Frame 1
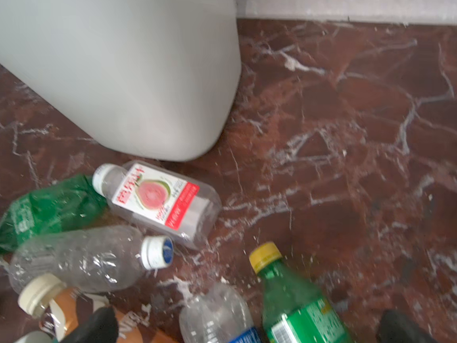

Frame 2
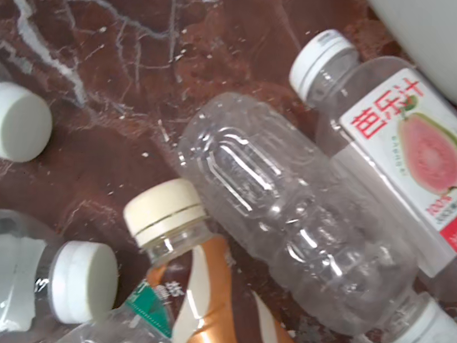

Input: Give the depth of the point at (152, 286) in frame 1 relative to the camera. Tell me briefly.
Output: Depth: 310mm.
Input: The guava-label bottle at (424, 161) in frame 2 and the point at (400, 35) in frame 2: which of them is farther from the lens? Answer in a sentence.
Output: The point at (400, 35) in frame 2 lies farther out.
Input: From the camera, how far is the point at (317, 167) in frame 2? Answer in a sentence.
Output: The depth is 180mm.
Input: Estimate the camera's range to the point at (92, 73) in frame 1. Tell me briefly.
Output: Around 241mm.
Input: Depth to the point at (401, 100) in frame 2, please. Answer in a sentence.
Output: I'd estimate 201mm.
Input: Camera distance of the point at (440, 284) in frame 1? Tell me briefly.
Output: Roughly 249mm.
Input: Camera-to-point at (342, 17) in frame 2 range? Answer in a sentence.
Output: It's roughly 284mm from the lens.
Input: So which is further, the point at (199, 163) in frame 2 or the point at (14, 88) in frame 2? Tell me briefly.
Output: Probably the point at (14, 88) in frame 2.
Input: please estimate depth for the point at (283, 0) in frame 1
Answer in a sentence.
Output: It's about 474mm away.
